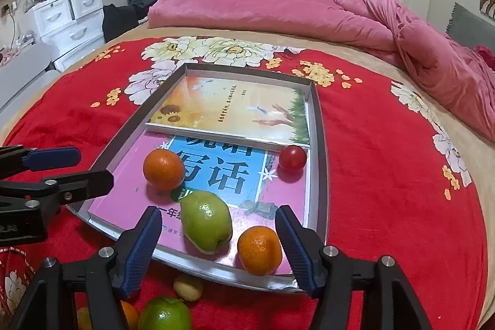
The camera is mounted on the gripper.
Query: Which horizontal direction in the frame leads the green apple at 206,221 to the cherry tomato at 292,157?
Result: Right
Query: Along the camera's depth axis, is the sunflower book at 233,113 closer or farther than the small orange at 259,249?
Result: Farther
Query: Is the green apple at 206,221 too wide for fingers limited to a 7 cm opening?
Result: No
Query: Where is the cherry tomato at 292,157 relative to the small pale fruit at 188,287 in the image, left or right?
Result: Right
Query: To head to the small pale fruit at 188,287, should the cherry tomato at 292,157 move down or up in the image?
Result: Down
